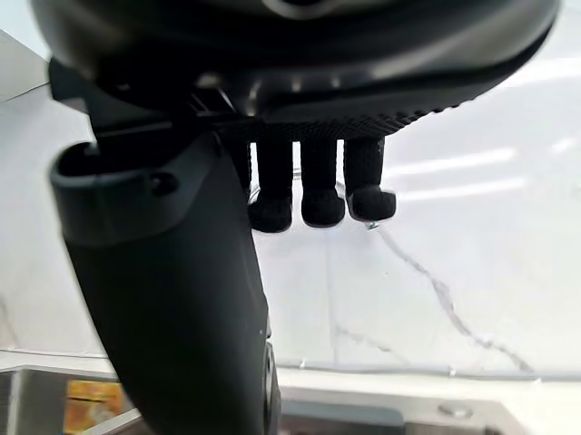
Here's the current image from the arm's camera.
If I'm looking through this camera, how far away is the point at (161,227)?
4.7 centimeters

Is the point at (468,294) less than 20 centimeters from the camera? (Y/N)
N

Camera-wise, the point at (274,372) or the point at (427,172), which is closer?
the point at (274,372)

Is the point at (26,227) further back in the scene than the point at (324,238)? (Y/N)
Y

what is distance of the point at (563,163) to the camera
39.3 centimeters

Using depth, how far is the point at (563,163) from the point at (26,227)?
113.4 centimeters

